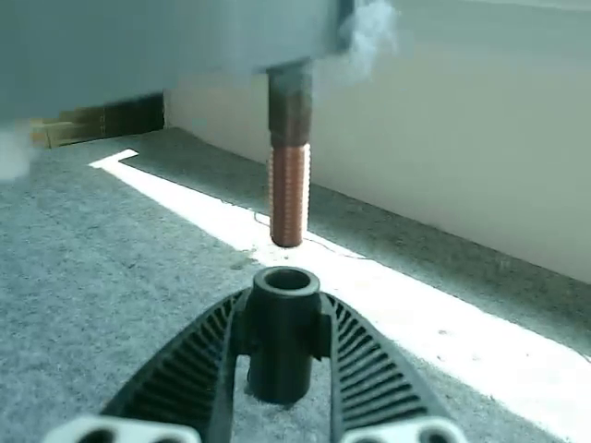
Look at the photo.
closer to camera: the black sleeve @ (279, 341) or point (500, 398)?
In the comparison between the black sleeve @ (279, 341) and point (500, 398), the closer to the camera is the black sleeve @ (279, 341).

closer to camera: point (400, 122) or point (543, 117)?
In the comparison between point (400, 122) and point (543, 117), the closer to the camera is point (543, 117).

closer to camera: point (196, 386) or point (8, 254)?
In the comparison between point (196, 386) and point (8, 254), the closer to the camera is point (196, 386).

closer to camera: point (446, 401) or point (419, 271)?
In the comparison between point (446, 401) and point (419, 271), the closer to the camera is point (446, 401).

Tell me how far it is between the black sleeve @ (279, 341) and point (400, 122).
Measured point to point, the black sleeve @ (279, 341) and point (400, 122) are 42.6cm apart.

